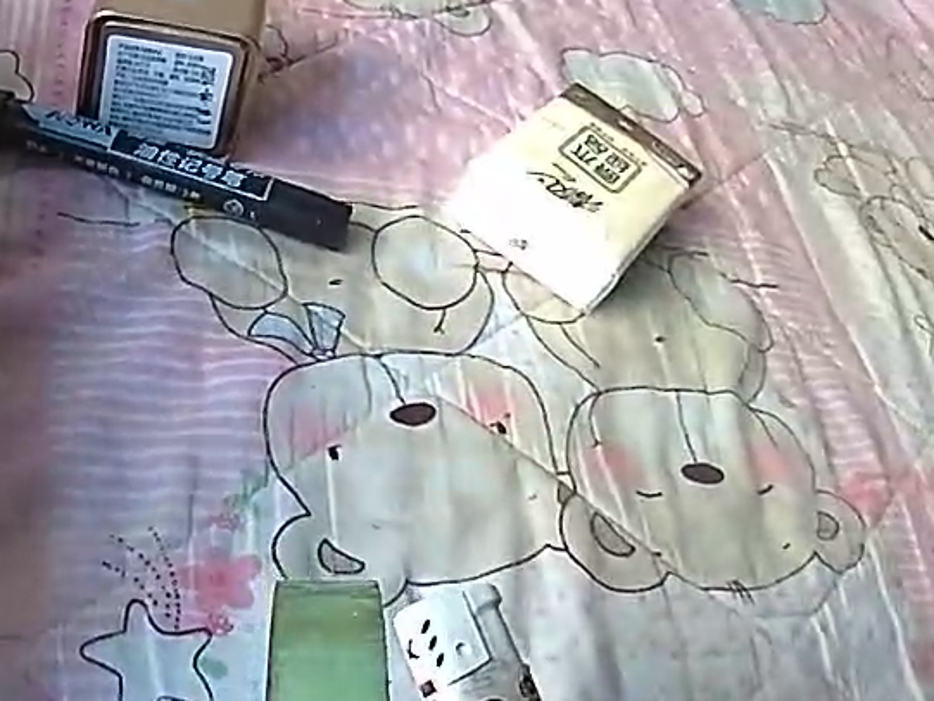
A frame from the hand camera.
(1) Turning the picture 90 degrees anticlockwise into portrait, which half would hold the brown tin at (173, 61), the top or bottom?
Solution: Bottom
(2) To put the brown tin at (173, 61) dead centre, is aiming the camera a bit more to the left the correct fix?
Solution: Yes
